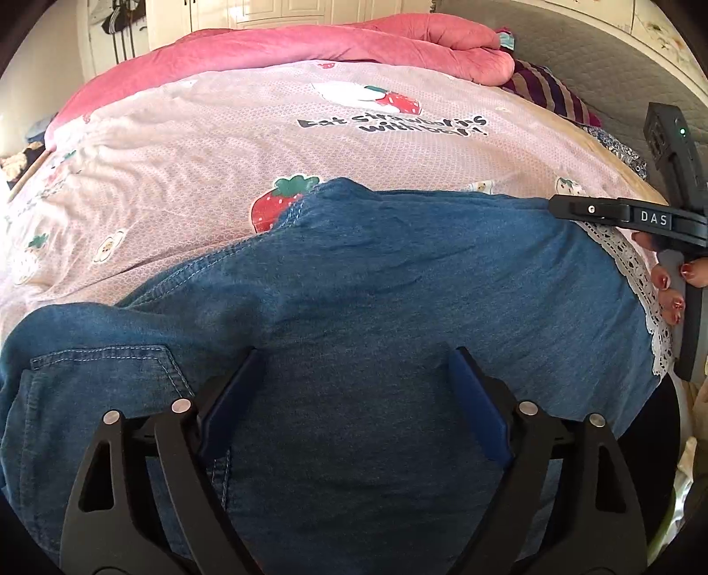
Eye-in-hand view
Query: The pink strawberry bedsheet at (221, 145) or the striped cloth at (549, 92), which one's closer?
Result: pink strawberry bedsheet
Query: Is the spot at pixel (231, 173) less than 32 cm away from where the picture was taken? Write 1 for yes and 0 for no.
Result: 1
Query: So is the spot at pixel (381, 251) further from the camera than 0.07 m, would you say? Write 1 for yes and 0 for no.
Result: 1
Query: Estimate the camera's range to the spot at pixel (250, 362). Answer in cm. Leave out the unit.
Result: 9.1
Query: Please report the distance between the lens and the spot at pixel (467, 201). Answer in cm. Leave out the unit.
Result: 15.8
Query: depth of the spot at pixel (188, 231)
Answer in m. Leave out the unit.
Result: 0.159
